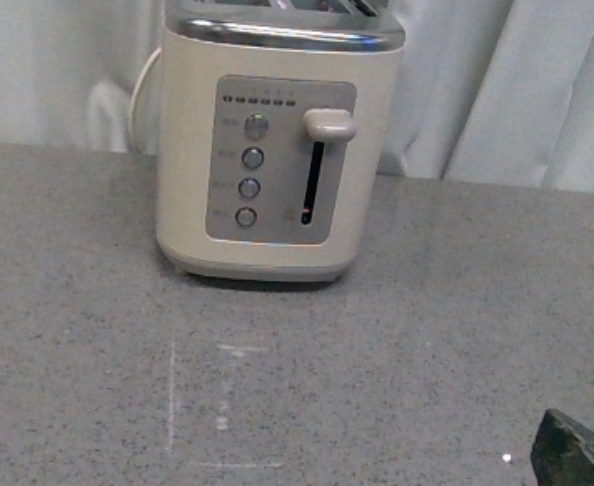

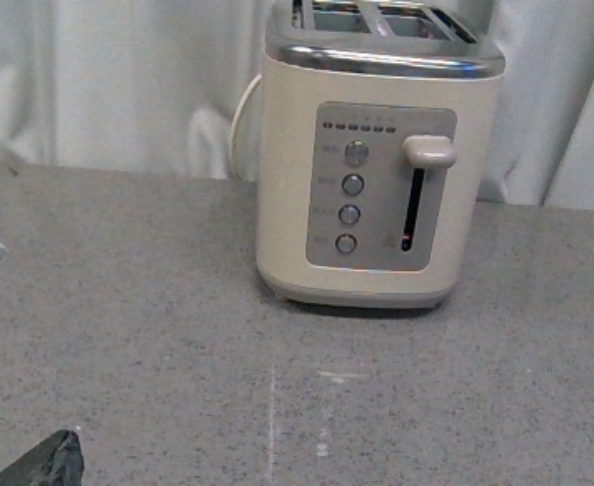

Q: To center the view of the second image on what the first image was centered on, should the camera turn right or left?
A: right
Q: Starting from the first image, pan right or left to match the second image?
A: left
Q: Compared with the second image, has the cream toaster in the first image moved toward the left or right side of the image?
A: left
